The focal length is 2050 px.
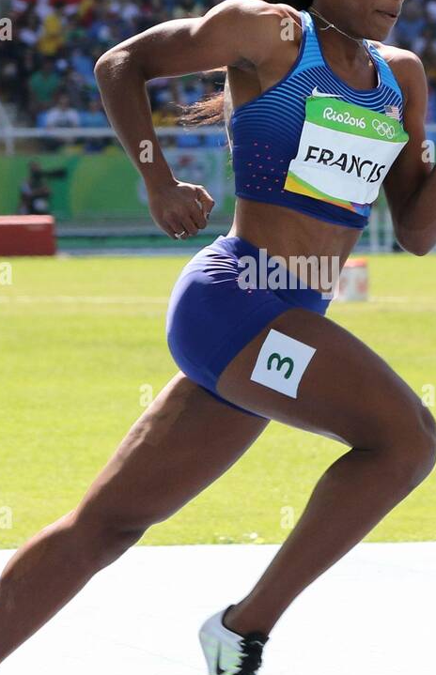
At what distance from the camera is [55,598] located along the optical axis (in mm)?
4595

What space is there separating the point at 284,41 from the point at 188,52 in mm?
278

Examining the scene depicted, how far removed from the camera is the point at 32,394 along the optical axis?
15005 mm

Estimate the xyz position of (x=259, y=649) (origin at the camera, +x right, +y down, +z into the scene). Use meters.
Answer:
(0.10, 0.71, 4.67)

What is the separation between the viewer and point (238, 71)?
4.77 meters

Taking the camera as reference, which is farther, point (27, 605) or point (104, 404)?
point (104, 404)

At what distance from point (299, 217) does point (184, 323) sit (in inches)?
14.3

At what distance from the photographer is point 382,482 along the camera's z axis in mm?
4466

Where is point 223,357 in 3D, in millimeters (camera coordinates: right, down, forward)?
(11, 43, 4526)

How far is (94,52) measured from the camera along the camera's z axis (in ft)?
117

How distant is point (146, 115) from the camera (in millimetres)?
4562

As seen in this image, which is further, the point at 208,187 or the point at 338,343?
the point at 208,187

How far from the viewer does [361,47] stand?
489 cm

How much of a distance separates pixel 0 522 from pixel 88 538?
5.01m

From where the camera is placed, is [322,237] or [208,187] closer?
[322,237]

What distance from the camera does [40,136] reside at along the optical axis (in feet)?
109

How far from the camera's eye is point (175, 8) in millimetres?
36713

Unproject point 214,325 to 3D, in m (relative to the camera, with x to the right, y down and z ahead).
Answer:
(-0.01, -0.03, 4.57)

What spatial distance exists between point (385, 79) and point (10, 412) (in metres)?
9.39

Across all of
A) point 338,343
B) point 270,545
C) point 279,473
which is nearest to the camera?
point 338,343

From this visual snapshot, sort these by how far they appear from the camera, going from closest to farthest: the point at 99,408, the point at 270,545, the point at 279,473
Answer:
the point at 270,545, the point at 279,473, the point at 99,408

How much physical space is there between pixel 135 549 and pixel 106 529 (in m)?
3.79

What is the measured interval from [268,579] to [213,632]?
186 mm
